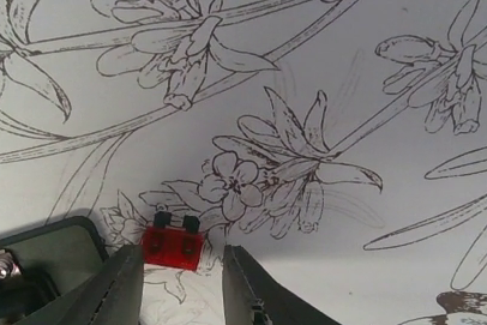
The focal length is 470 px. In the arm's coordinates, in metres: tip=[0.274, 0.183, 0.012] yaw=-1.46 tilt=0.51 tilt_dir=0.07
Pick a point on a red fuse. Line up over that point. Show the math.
Red fuse: at (174, 247)
Going straight down, the gripper lands at: (171, 255)
Offset right in the image ≈ 0.001 m
Offset up in the image ≈ 0.002 m
Image right, in the arm's axes = (cos(yaw), sin(yaw)) = (cos(-1.46), sin(-1.46)) = (0.111, -0.994)
Image up, in the arm's axes = (-sin(yaw), cos(yaw)) = (0.994, 0.111)
Move = offset right · image right + offset up · image up = 0.001 · (0.111, -0.994) + 0.002 · (0.994, 0.111) = (0.002, -0.001) m
New position = tip + move = (0.274, 0.183) + (0.002, -0.001) = (0.276, 0.182) m
Distance to move = √(0.002² + (-0.001)²) = 0.002 m
Lined up to begin with (within 0.02 m)? 0.002 < 0.02, so yes
